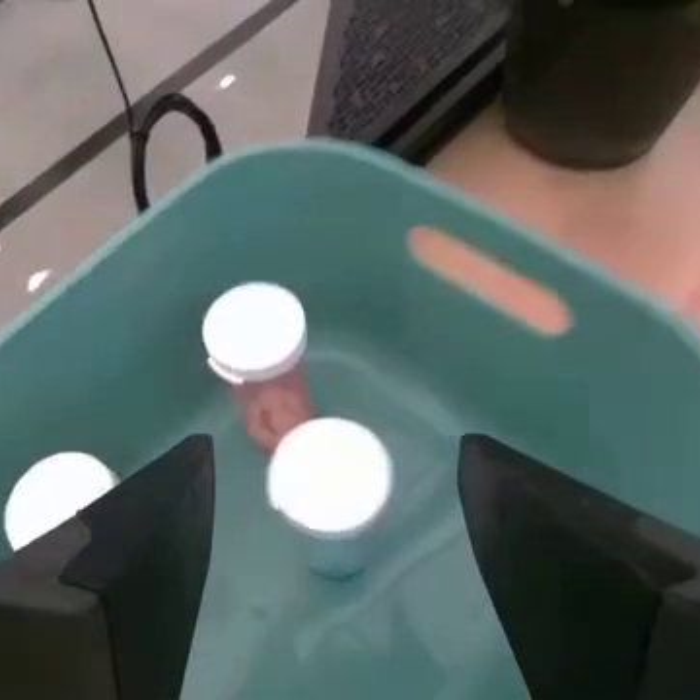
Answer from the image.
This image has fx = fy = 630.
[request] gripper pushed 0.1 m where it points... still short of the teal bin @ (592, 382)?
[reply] No.
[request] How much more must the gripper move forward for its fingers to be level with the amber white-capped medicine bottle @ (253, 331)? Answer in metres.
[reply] 0.055
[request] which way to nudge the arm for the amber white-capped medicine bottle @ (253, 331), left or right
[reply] left
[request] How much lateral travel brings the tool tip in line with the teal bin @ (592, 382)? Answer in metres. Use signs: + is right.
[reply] 0.066
